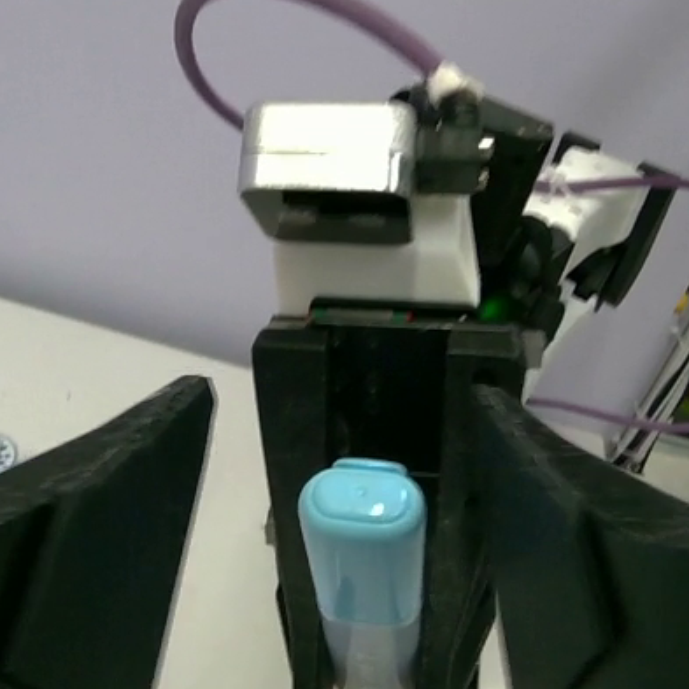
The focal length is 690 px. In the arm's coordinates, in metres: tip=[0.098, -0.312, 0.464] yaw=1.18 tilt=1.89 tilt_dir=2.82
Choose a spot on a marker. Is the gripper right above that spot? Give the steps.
Marker: at (362, 511)
Going straight down, the gripper lands at: (294, 576)
Offset right in the image ≈ 0.007 m
Offset up in the image ≈ -0.030 m, after correcting for the viewing angle (in raw pixels, the point is above the landing spot)
Image right, in the arm's axes = (cos(yaw), sin(yaw)) = (cos(1.18), sin(1.18)) = (0.381, 0.925)
Image up, in the arm's axes = (-sin(yaw), cos(yaw)) = (-0.925, 0.381)
Move = offset right × image right + offset up × image up = 0.007 × (0.381, 0.925) + (-0.030) × (-0.925, 0.381) = (0.030, -0.005) m
New position = tip + move = (0.098, -0.312) + (0.030, -0.005) = (0.128, -0.317) m
Length of the move = √(0.030² + (-0.005)²) = 0.030 m
Lined up (within 0.02 m)? 0.030 ≥ 0.02, so no
